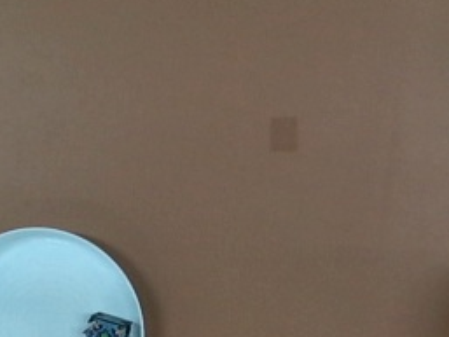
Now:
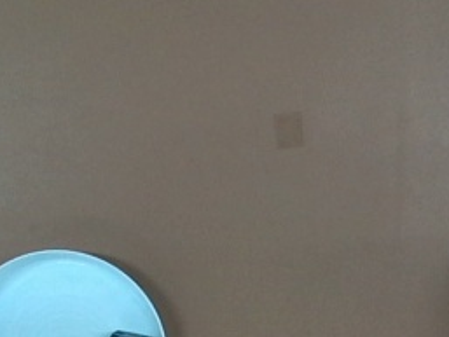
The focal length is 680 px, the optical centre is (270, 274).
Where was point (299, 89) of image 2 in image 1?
[298, 95]
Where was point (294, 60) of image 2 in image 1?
[295, 66]
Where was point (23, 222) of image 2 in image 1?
[18, 198]
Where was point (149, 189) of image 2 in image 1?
[142, 178]
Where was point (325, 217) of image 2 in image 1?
[311, 222]
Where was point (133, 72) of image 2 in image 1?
[138, 63]
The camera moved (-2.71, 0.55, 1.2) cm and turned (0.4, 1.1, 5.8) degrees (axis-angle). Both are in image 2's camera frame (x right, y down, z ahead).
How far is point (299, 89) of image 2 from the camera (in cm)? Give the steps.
Same point in image 1: (298, 95)
Lens distortion: small
With the camera's turn undone = (298, 95) rotated by (-0.4, -1.1, -5.8) degrees = (267, 99)
Disparity in x = 267 - 299 = -32 px
Pixels from centre = 267 - 270 = -3 px
Depth = (focal length * move right - pixels from centre * move ahead) / disparity = (680 * (-2.71) - (-3) * 1.2) / (-32) = (-1842.8 - (-3.6)) / (-32) = -1839.2 / (-32) = 57.5 cm
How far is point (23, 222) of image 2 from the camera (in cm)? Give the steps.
Same point in image 1: (18, 198)
Lens distortion: small
With the camera's turn undone = (18, 198) rotated by (-0.4, -1.1, -5.8) degrees = (-3, 229)
Disparity in x = -3 - 23 = -26 px
Pixels from centre = -3 - 270 = -273 px
Depth = (focal length * move right - pixels from centre * move ahead) / disparity = (680 * (-2.71) - (-273) * 1.2) / (-26) = (-1842.8 - (-327.6)) / (-26) = -1515.2 / (-26) = 58.3 cm
